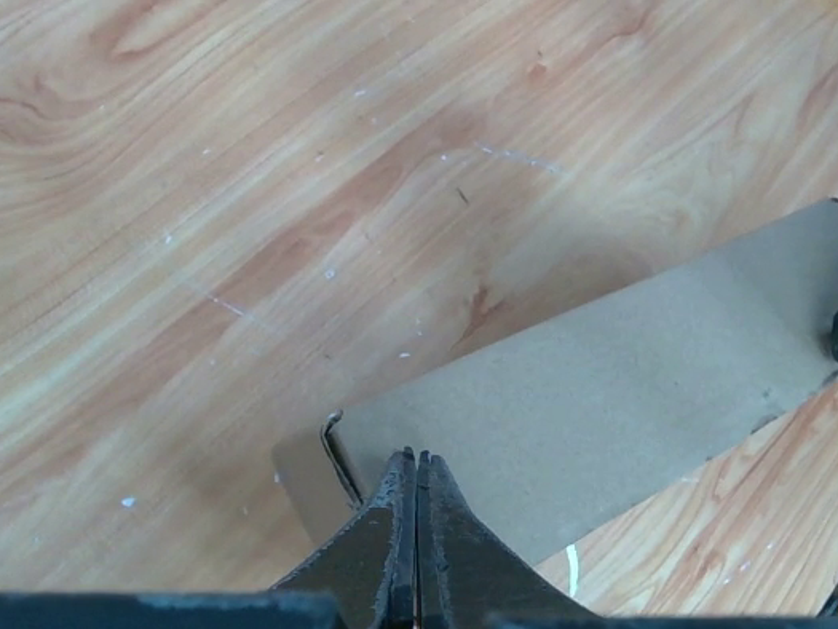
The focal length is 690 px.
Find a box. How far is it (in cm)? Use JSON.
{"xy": [573, 415], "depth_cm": 16.5}
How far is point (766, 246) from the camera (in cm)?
20.0
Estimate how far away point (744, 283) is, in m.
0.193
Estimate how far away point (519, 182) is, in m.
0.284
